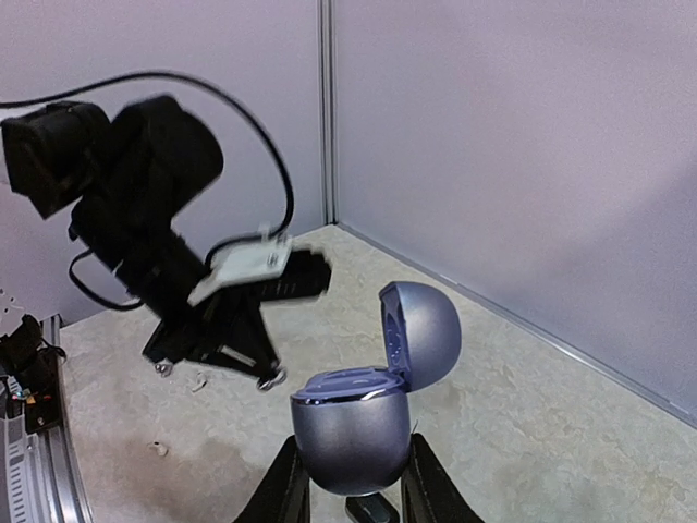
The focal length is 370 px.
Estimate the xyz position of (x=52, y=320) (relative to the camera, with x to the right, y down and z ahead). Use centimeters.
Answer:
(-62.9, 12.9, 60.5)

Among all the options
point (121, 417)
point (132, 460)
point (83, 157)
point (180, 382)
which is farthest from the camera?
point (180, 382)

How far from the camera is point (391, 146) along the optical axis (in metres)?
0.76

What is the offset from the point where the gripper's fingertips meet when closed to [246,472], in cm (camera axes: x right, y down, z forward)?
(-12.5, 20.1, 29.0)

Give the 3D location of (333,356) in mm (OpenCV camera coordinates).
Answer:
(-25, 149, 559)

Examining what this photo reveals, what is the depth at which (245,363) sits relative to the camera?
28.2cm

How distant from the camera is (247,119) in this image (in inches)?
29.75

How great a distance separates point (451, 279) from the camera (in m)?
0.74

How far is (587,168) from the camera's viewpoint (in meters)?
0.46

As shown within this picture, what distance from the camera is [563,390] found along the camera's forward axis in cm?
47.2

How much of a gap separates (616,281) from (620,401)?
18.6 centimetres

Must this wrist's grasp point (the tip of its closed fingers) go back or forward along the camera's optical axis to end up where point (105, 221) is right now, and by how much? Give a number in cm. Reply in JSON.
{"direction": "forward", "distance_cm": 11.5}

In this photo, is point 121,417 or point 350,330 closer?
point 121,417

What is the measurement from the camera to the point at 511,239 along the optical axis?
607mm

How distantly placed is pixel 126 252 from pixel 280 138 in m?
0.67

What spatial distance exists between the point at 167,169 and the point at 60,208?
94 millimetres

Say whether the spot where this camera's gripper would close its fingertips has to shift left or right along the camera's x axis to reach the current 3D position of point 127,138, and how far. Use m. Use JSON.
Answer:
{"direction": "left", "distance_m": 0.132}

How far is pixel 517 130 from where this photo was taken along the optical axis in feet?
1.73

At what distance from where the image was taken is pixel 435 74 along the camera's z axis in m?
0.61

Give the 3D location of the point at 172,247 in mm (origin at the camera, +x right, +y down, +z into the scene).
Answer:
(-120, -8, 233)

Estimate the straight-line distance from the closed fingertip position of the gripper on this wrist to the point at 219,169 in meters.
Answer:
0.18

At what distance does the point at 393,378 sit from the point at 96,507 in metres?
0.48

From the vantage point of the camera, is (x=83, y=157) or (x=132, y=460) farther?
(x=132, y=460)

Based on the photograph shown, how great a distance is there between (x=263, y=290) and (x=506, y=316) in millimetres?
508

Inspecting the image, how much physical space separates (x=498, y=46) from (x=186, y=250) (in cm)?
54.6

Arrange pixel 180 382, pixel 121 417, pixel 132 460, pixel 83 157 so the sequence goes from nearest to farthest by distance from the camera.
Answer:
pixel 83 157 → pixel 132 460 → pixel 121 417 → pixel 180 382

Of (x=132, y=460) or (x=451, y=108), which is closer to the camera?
(x=132, y=460)
